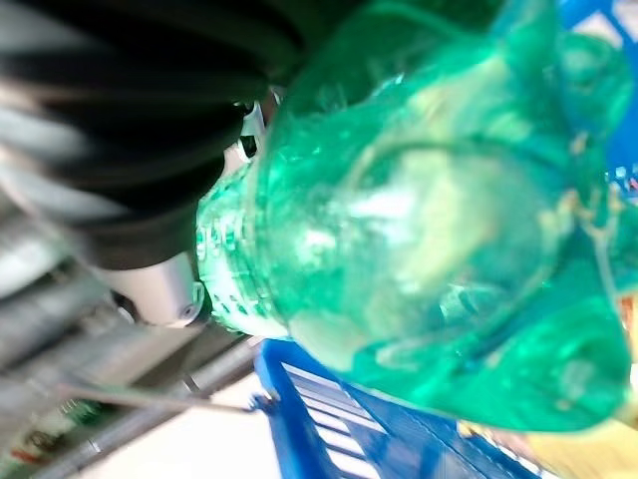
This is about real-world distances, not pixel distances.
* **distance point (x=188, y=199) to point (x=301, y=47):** 4.4 centimeters
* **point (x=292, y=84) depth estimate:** 8.7 centimeters
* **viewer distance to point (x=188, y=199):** 8.2 centimeters
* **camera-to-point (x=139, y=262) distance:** 9.9 centimeters
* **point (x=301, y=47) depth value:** 6.8 centimeters
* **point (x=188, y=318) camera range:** 13.9 centimeters
